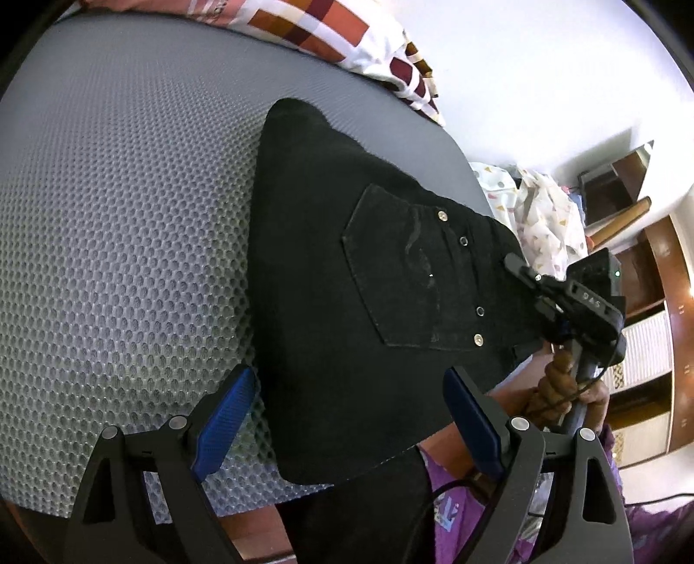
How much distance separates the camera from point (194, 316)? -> 0.114 m.
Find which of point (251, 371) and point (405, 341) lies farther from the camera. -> Point (405, 341).
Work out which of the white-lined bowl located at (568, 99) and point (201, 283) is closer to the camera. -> I can't answer that: there isn't a white-lined bowl in the photo.
